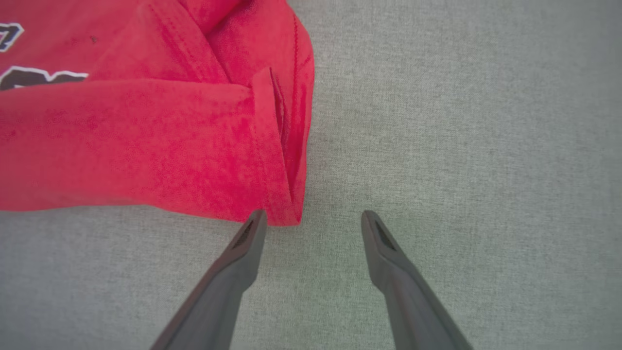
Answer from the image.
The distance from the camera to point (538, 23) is 169 mm.
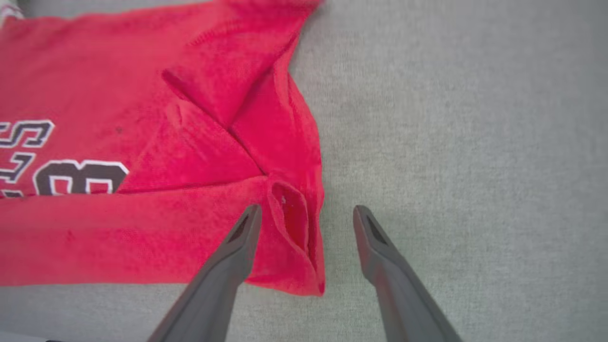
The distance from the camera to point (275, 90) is 154 mm.
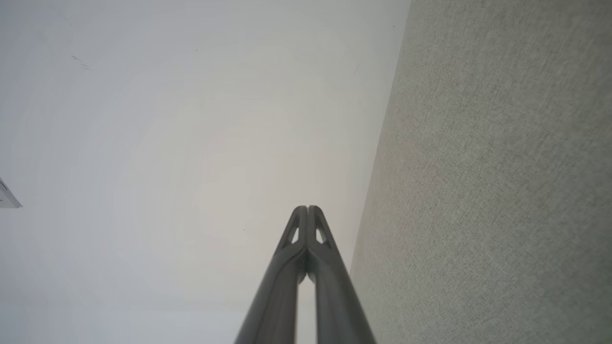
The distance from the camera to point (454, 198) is 187 mm.
